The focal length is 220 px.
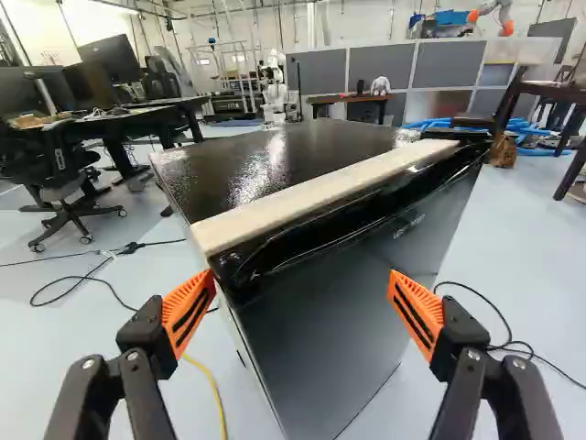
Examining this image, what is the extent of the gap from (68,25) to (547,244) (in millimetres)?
7923

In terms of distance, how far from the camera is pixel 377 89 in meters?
2.689

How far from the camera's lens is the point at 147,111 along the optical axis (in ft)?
4.204

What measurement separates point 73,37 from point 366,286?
7.288m

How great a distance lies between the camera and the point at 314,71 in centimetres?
280.9

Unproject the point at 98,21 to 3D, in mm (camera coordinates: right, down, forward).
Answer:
(-4344, -4443, 4327)

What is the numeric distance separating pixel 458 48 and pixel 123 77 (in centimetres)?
369.0

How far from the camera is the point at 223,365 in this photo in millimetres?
832

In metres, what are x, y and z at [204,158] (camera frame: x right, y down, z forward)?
(-0.167, -0.123, 0.371)

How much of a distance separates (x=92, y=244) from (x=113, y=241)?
15.8 centimetres

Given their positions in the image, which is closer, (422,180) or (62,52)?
(422,180)

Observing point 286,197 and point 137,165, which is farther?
point 137,165

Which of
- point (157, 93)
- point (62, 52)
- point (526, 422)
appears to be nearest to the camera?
point (526, 422)

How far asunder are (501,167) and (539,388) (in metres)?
3.099

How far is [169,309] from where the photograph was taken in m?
0.129

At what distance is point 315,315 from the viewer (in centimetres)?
24.5

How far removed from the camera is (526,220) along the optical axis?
4.947 feet

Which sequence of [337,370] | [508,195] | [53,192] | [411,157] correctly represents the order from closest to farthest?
[411,157] → [337,370] → [53,192] → [508,195]

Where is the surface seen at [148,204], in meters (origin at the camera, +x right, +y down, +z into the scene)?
(-1.461, -0.241, 2.057)

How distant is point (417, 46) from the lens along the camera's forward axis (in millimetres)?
2694

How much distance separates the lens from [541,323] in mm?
909

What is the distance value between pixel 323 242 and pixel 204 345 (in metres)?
0.943
